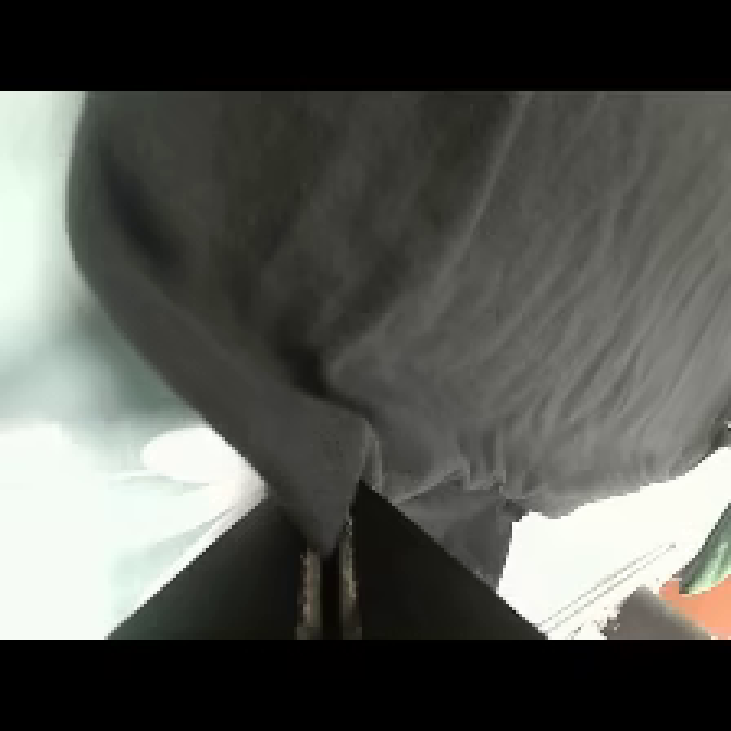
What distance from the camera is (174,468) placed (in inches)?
6.85

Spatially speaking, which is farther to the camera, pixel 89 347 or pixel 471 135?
pixel 471 135

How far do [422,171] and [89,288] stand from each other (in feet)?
0.280

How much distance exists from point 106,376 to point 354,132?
71 millimetres

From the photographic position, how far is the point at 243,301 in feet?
0.540

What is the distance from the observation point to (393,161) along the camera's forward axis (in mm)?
175

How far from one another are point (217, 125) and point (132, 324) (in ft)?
0.128

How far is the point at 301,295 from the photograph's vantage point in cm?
17.5

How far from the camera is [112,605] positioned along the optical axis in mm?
183

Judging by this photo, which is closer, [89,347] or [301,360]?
[89,347]

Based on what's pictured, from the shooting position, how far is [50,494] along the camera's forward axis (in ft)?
0.501

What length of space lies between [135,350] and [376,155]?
67 millimetres

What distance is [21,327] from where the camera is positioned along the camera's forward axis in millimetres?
130

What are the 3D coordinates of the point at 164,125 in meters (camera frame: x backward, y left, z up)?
(-0.130, 0.029, 0.042)

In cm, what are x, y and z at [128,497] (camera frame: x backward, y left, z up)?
(-16.9, 4.5, -2.6)

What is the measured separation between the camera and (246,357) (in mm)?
169

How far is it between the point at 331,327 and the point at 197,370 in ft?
0.125

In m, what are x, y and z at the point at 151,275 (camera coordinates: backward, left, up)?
(-0.143, 0.034, 0.019)

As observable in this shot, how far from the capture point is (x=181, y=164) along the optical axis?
0.136 m

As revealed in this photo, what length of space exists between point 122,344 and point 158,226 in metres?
0.023

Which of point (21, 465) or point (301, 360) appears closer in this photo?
point (21, 465)
